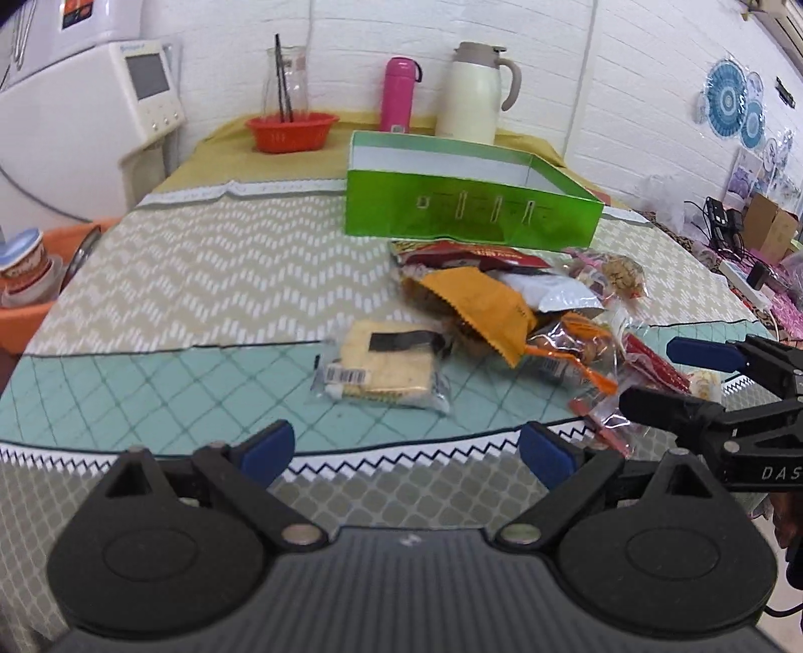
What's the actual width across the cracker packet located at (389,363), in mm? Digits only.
74
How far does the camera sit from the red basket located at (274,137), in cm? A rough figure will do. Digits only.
57
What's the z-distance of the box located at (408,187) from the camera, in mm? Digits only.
329
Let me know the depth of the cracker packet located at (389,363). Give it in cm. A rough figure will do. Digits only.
21
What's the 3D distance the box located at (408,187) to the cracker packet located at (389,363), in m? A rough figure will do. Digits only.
0.19
